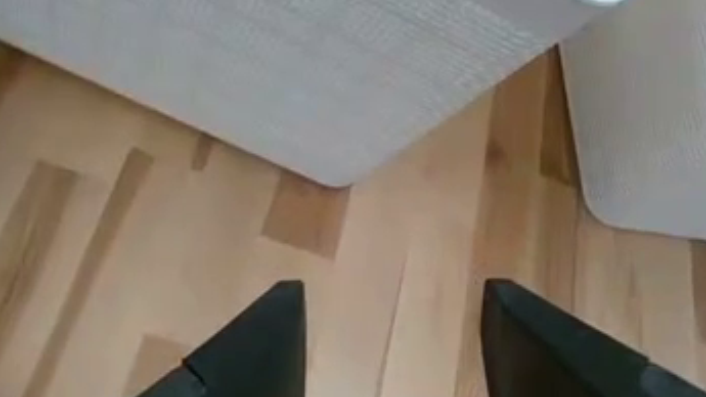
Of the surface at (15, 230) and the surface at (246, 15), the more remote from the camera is the surface at (15, 230).
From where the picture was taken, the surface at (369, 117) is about 30.0 centimetres away.
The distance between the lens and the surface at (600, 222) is 47.7 centimetres.
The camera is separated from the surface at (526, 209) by 45.9 centimetres.
